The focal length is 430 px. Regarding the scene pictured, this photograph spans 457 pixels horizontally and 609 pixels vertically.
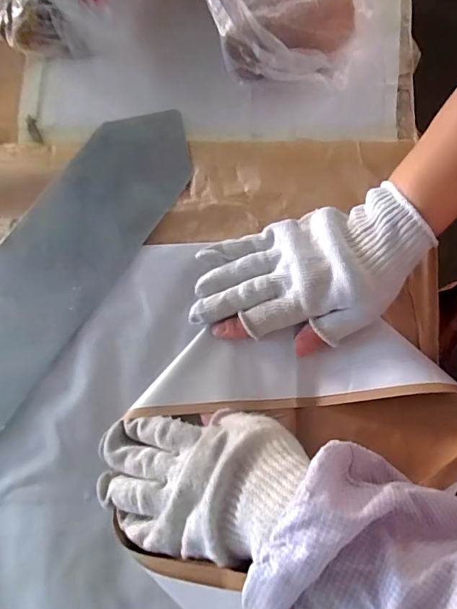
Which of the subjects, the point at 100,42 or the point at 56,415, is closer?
the point at 56,415

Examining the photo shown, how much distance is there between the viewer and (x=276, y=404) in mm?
325

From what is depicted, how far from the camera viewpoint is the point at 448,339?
0.389 meters

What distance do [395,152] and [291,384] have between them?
221mm

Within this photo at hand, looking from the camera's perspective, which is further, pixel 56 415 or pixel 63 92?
pixel 63 92

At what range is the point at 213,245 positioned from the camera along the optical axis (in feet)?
1.210

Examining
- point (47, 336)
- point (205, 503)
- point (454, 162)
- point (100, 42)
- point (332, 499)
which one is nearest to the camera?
point (332, 499)

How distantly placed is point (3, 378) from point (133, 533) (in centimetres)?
16.1

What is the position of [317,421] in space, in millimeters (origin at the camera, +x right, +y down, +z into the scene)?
(71, 93, 318)

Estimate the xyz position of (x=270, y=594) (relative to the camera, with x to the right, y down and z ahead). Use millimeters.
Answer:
(22, 142, 195)

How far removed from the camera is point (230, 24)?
38.3cm

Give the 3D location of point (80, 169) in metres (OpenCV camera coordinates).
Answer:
(-0.119, -0.111, 0.431)

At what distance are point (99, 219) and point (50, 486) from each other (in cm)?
21.8

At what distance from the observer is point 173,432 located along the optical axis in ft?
1.039

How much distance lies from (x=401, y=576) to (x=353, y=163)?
1.042 ft

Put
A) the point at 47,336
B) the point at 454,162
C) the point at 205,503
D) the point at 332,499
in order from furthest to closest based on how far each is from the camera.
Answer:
the point at 47,336
the point at 454,162
the point at 205,503
the point at 332,499

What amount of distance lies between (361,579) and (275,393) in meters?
0.154

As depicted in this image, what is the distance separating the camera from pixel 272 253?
1.135 feet

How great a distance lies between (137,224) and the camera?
401 millimetres

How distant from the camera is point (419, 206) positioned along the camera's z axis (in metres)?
0.297

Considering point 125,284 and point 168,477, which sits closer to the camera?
point 168,477

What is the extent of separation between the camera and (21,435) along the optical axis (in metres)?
0.360

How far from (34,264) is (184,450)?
0.653ft
